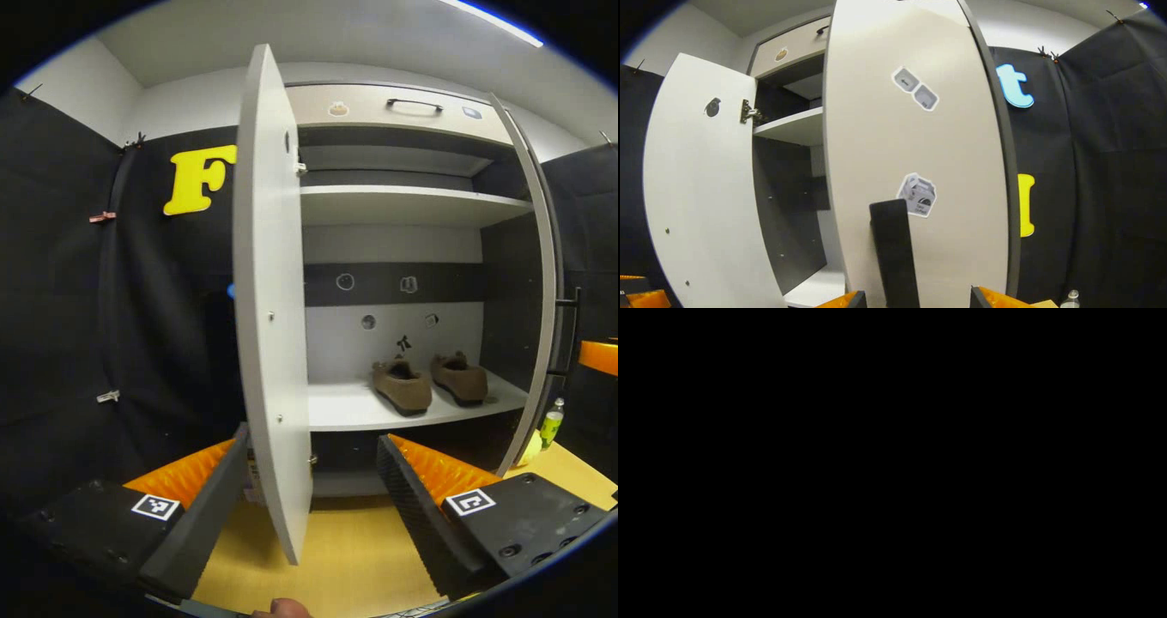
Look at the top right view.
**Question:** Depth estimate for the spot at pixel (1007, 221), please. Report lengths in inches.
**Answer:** That's 11.7 in.

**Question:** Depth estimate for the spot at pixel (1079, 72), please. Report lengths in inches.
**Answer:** That's 31.0 in.

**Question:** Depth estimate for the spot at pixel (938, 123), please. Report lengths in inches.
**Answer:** That's 11.3 in.

